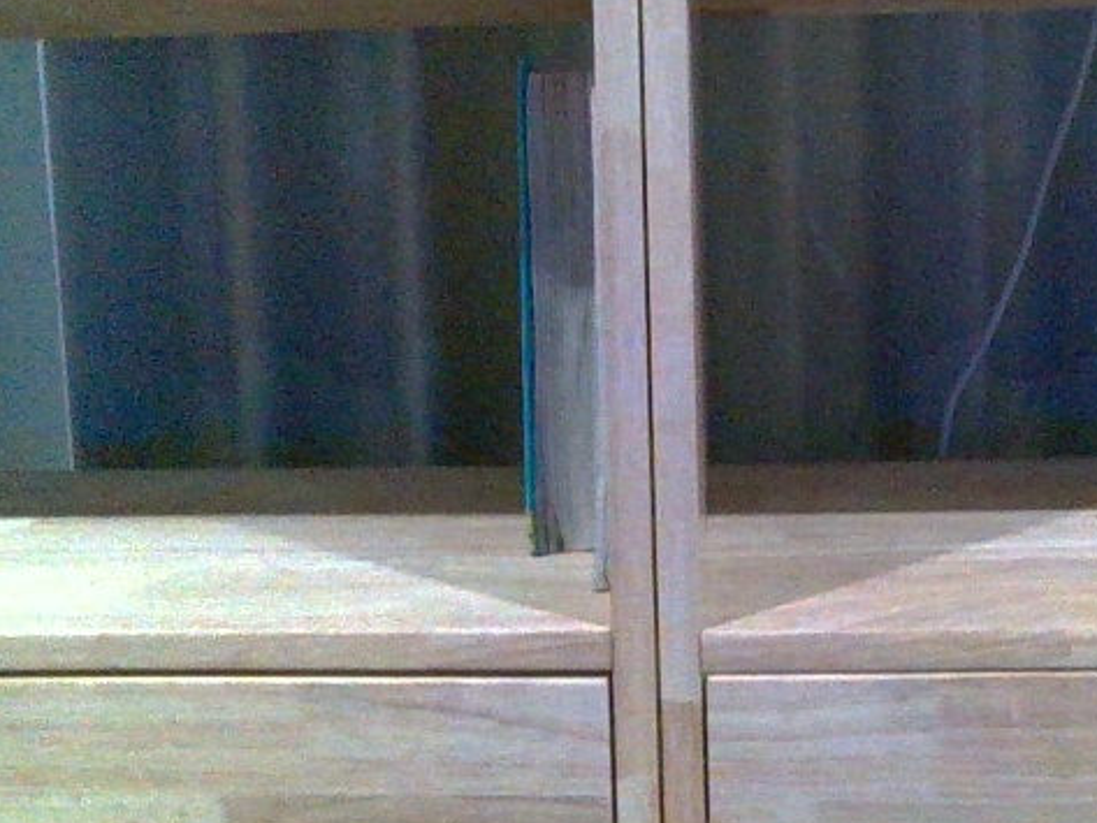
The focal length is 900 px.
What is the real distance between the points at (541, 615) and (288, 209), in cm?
50.0
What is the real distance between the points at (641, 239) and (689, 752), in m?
0.217
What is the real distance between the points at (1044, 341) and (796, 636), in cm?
45.9
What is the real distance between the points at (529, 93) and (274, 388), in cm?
50.2
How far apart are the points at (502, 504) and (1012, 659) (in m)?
0.264
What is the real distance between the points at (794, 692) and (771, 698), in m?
0.010
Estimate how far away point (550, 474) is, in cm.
47.5
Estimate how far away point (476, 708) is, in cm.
38.5
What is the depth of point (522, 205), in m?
0.452
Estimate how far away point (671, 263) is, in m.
0.368
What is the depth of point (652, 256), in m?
0.368
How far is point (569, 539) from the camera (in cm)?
47.1
